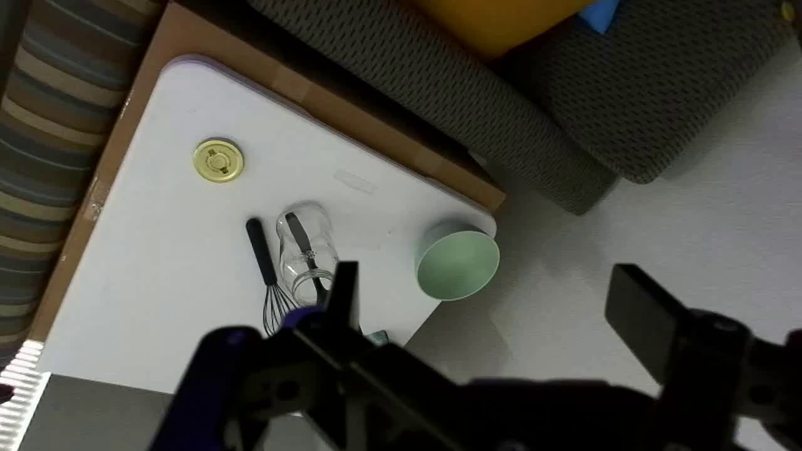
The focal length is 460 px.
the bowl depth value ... 33.8 inches.
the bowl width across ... 6.1 inches.
